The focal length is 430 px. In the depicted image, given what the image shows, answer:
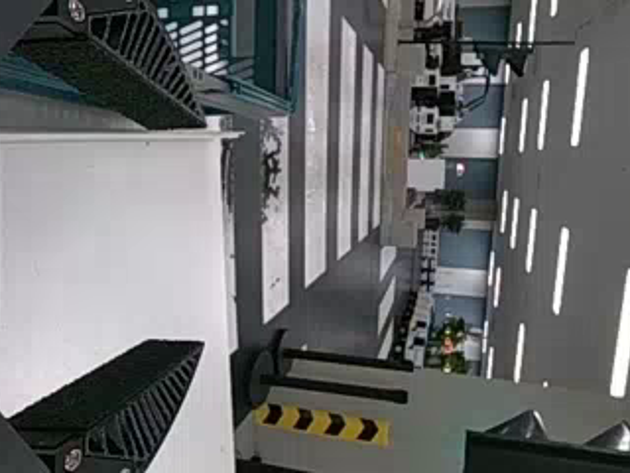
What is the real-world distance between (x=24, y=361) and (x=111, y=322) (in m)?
0.09

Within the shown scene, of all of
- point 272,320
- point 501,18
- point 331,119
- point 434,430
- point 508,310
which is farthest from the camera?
point 501,18

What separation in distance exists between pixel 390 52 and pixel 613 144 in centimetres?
315.3

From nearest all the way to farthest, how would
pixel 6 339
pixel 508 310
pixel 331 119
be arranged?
1. pixel 6 339
2. pixel 331 119
3. pixel 508 310

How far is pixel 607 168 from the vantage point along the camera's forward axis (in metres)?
4.31

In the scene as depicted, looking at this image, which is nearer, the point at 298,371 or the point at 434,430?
the point at 434,430

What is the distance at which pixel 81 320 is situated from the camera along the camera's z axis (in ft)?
1.28

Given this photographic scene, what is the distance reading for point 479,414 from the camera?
2.46 m

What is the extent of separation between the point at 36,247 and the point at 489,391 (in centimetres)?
287.8

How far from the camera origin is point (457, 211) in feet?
43.04

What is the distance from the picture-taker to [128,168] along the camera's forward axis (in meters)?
0.43

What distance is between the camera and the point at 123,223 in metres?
0.43

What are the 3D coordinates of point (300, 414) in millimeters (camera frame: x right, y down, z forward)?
(-79, 1036, 2495)

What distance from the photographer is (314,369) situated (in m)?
3.09

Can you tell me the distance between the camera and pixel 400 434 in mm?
2311

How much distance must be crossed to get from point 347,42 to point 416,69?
2.68 m

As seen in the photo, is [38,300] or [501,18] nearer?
[38,300]

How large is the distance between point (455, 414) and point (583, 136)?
4.46 m

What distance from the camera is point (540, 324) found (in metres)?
6.73

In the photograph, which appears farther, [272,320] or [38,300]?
[272,320]

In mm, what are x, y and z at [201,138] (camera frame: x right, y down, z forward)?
(-136, -119, 533)

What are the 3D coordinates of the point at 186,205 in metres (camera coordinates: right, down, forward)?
(-0.151, -0.036, 0.522)

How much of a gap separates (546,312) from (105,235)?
7249mm
